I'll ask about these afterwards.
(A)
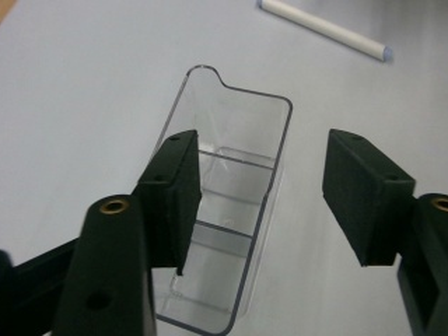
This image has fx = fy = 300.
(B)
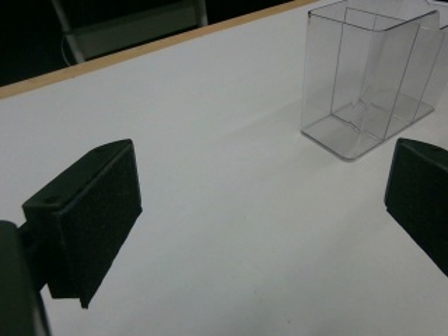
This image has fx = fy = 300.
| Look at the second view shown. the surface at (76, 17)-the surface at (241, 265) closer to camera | the surface at (241, 265) |
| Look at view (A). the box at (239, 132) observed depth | 11 inches |
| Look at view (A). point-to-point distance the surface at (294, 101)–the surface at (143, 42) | 7 inches |
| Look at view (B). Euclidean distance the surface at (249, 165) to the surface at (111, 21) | 69 inches |
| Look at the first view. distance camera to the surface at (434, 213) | 3 inches |
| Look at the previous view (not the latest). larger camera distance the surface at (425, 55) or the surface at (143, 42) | the surface at (143, 42) |
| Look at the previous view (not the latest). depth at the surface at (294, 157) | 10 inches |
